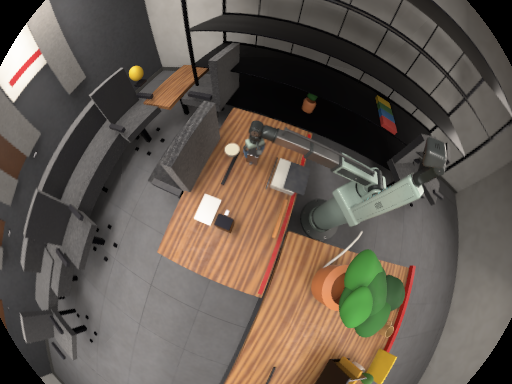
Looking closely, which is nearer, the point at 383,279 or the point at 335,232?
the point at 383,279

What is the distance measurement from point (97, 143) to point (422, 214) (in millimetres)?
4988

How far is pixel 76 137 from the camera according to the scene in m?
1.13

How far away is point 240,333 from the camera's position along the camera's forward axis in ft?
4.48

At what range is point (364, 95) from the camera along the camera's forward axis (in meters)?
1.51

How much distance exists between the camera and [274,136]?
79.2cm

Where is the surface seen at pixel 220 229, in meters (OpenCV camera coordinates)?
(-0.219, 0.231, 1.028)

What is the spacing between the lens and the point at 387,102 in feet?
4.84

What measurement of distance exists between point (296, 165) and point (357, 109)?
101.1cm

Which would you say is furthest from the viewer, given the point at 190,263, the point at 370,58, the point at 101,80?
the point at 101,80

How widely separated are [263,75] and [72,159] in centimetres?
238.1

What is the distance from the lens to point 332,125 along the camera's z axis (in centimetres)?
191.3

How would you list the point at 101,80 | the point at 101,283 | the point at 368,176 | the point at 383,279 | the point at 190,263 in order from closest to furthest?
the point at 383,279 → the point at 368,176 → the point at 190,263 → the point at 101,283 → the point at 101,80

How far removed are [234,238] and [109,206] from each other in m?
1.94

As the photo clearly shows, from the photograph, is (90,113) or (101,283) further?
(101,283)

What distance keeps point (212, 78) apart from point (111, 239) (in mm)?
2176

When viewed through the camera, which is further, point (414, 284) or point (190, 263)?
point (414, 284)

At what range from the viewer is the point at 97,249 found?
1479 mm

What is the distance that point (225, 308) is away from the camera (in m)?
1.46

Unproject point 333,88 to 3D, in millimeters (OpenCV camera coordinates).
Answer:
(820, -1095, 1461)

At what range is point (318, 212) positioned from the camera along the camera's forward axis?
1609 mm

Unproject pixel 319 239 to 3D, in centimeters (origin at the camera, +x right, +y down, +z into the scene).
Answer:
(69.2, 51.8, 173.7)

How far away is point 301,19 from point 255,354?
3.35m
